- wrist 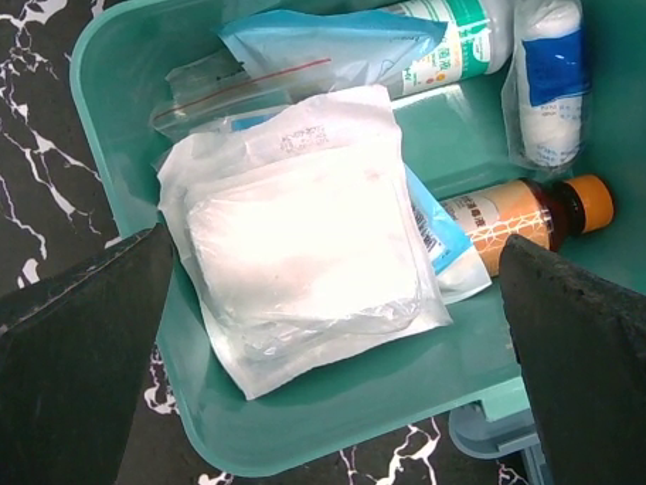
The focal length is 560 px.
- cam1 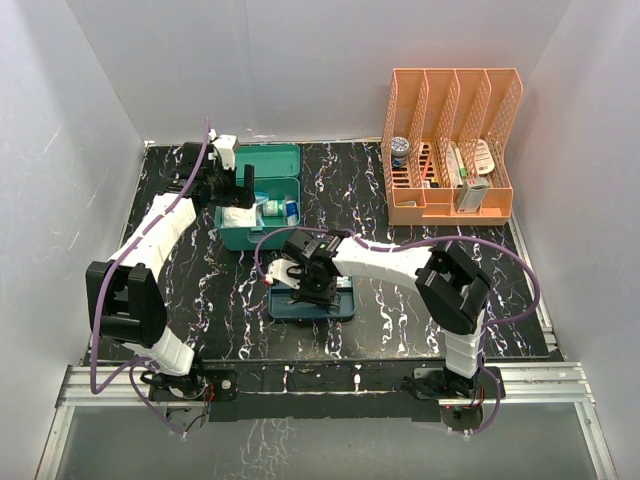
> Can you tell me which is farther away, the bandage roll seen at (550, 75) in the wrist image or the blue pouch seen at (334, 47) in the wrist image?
bandage roll
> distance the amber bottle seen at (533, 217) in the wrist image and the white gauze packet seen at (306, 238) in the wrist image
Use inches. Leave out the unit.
4.8
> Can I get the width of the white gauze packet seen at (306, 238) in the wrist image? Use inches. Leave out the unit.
4.1
